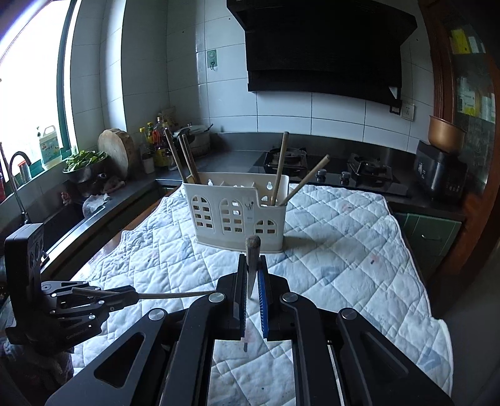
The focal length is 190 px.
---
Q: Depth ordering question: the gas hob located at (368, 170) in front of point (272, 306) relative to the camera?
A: No
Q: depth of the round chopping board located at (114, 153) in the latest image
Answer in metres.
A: 0.78 metres
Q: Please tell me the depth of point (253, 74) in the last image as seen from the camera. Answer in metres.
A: 0.88 metres
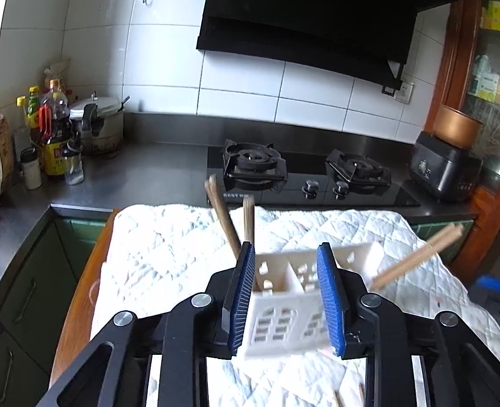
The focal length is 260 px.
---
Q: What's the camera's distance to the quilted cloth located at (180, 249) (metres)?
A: 0.48 metres
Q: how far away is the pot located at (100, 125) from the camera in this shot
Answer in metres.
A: 0.74 metres
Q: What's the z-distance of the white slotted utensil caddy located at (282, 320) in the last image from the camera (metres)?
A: 0.27 metres
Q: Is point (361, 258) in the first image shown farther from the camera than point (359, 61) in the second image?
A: No
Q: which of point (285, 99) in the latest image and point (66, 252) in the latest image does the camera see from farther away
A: Point (285, 99) in the latest image
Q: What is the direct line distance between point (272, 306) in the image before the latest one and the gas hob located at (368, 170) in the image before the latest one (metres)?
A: 0.91 metres
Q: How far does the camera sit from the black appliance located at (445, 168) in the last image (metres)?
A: 0.81 metres
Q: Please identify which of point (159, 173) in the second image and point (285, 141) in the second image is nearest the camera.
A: Point (159, 173) in the second image
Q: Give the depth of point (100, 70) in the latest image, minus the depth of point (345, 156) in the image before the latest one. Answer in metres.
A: -0.17 metres
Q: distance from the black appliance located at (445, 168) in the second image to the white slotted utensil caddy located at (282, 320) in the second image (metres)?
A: 0.93 metres
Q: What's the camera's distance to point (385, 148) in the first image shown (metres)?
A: 0.90 metres
